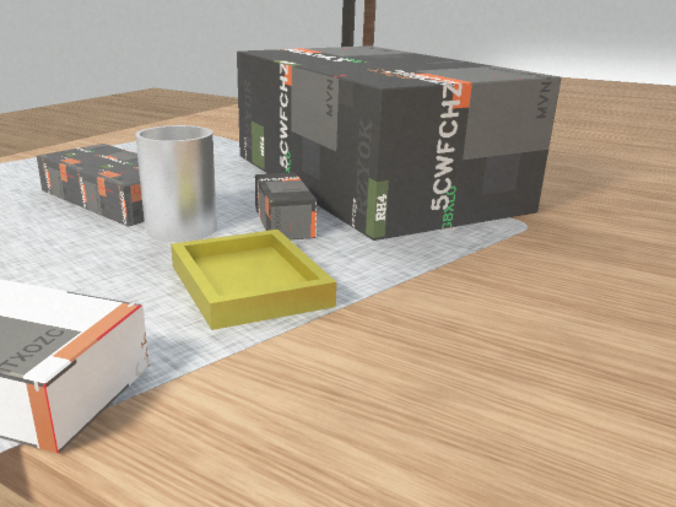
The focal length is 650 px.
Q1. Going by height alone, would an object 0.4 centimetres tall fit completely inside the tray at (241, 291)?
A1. Yes.

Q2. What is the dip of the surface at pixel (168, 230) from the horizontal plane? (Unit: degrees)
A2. 90 degrees.

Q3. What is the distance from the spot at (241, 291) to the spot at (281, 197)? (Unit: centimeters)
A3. 9.8 centimetres.

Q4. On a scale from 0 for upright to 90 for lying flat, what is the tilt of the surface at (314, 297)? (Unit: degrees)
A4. 0 degrees.

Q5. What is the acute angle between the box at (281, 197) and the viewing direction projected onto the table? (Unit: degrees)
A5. 16 degrees.

